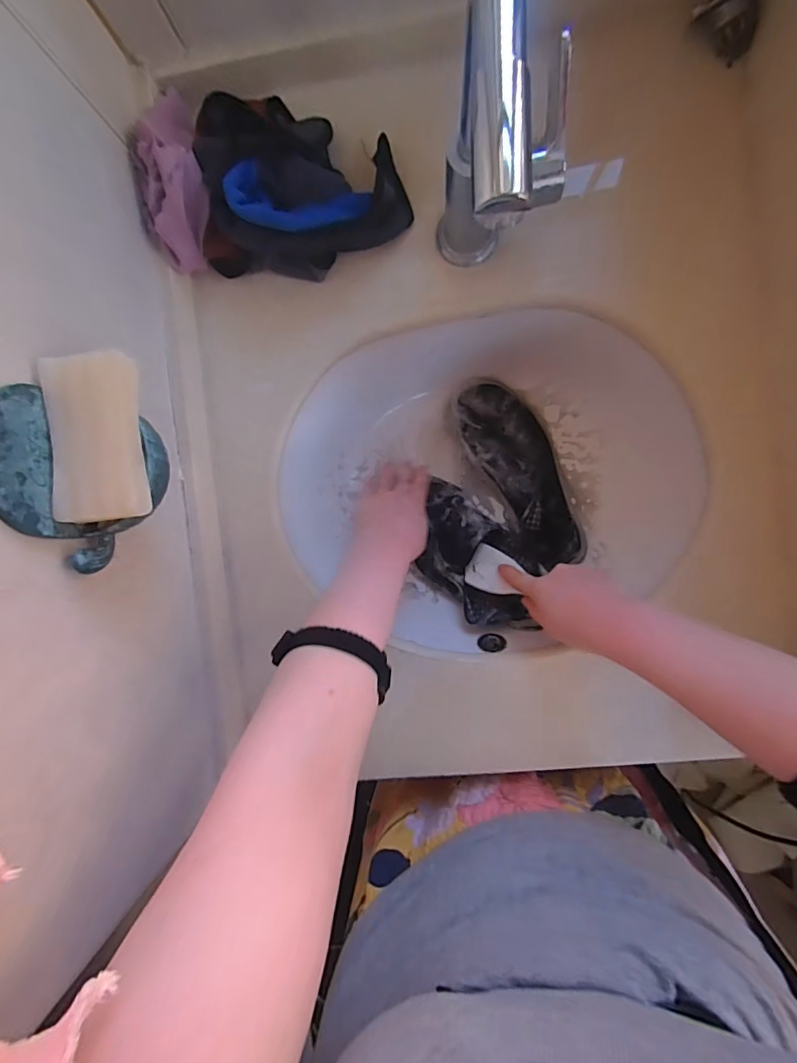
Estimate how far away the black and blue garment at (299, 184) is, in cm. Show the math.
Edge pixels: (205, 186), (404, 186)
Physical size ≈ 17.2 cm
Size in the image = 404 − 205 = 199 px
Focal length ≈ 490 px
Distance = focal length × physical size / size in the image = 490 × 17.2 / 199 = 42.4 cm
